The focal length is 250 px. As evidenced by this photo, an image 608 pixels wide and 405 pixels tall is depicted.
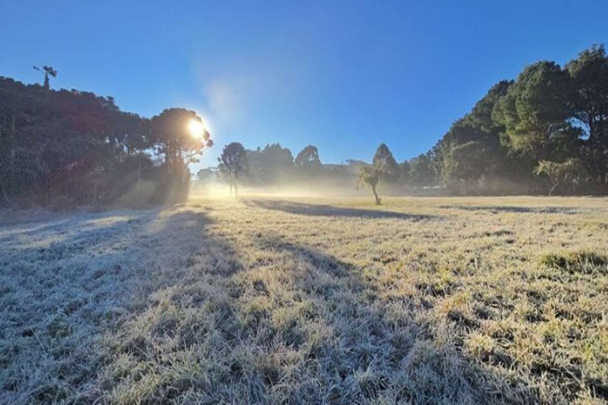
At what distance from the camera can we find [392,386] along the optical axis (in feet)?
5.30

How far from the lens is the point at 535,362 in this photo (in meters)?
1.78

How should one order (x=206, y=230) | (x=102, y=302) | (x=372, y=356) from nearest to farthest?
(x=372, y=356), (x=102, y=302), (x=206, y=230)

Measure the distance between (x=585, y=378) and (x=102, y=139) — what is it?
29601 mm

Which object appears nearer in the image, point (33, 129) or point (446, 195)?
point (33, 129)

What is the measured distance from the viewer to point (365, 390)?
1.61 metres

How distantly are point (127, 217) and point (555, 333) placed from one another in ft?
51.7

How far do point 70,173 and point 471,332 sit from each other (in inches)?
1028

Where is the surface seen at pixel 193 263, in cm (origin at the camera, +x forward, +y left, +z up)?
(450, 201, -111)

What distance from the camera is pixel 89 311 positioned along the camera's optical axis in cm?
271

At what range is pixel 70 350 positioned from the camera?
2.00 metres

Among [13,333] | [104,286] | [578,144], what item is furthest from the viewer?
[578,144]

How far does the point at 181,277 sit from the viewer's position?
3746 mm

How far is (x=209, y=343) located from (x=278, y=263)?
2.33 metres

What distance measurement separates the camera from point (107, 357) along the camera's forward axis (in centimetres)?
192

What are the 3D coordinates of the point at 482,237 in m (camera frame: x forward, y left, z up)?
(6.04, -4.35, -0.85)

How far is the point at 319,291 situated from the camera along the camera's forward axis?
323 centimetres

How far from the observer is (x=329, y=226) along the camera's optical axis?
8.91 meters

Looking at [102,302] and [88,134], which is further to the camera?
[88,134]

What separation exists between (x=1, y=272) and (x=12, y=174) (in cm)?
1938

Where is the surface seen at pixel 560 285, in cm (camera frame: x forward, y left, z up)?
(303, -313, -101)

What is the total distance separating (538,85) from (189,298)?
33473 mm

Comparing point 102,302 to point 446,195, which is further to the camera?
point 446,195
